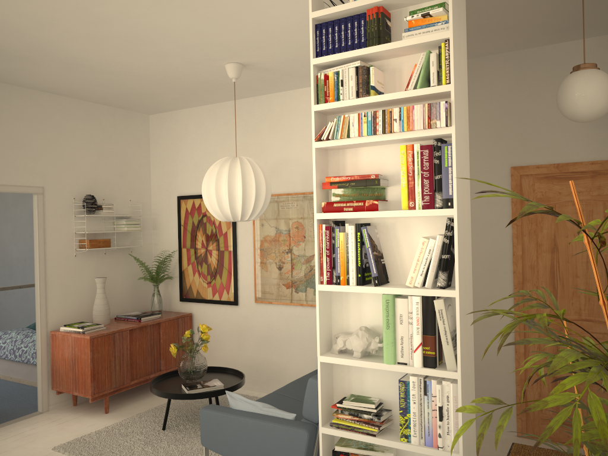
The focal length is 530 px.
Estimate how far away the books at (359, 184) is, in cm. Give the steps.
Endpoints: (322, 185), (388, 182)
True size ≈ 33.6 cm
Size in the image = √((388 − 322)² + (185 − 182)²) = 66 px
Depth = focal length × true size / size in the image = 530 × 33.6 / 66 = 269.8 cm
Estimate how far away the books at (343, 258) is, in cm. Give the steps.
Endpoints: (342, 232), (343, 285)
True size ≈ 26.8 cm
Size in the image = √((343 − 342)² + (285 − 232)²) = 53 px
Depth = focal length × true size / size in the image = 530 × 26.8 / 53 = 268.0 cm
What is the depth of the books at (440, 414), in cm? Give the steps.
Endpoints: (439, 377), (440, 450)
True size ≈ 33.4 cm
Size in the image = √((440 − 439)² + (450 − 377)²) = 73 px
Depth = focal length × true size / size in the image = 530 × 33.4 / 73 = 242.5 cm
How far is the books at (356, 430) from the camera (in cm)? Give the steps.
Endpoints: (329, 424), (377, 435)
True size ≈ 24.2 cm
Size in the image = √((377 − 329)² + (435 − 424)²) = 49 px
Depth = focal length × true size / size in the image = 530 × 24.2 / 49 = 261.8 cm
